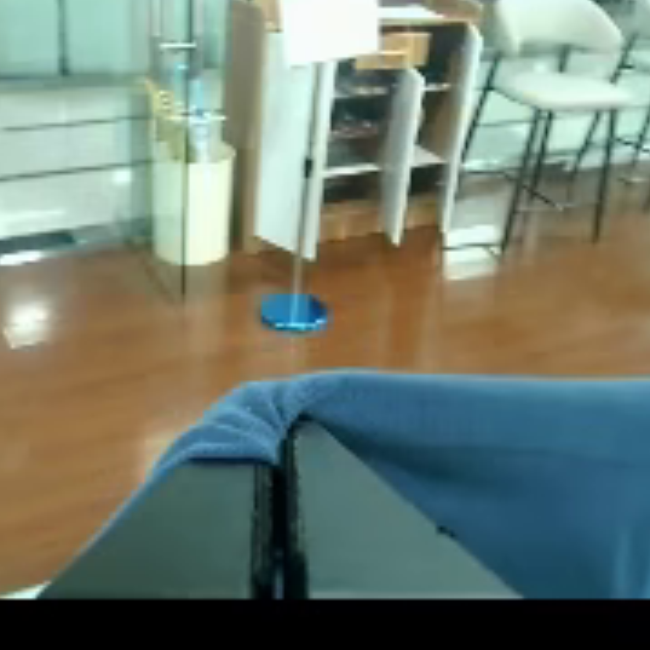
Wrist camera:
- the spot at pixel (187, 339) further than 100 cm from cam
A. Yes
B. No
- A
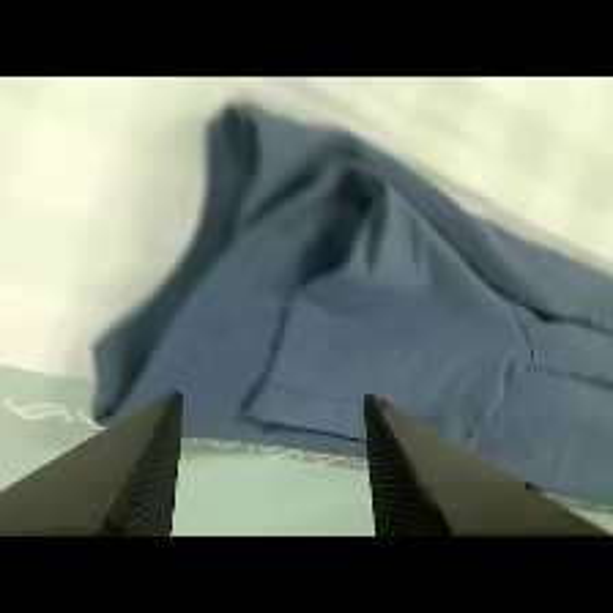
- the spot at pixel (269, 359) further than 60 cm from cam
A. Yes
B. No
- B
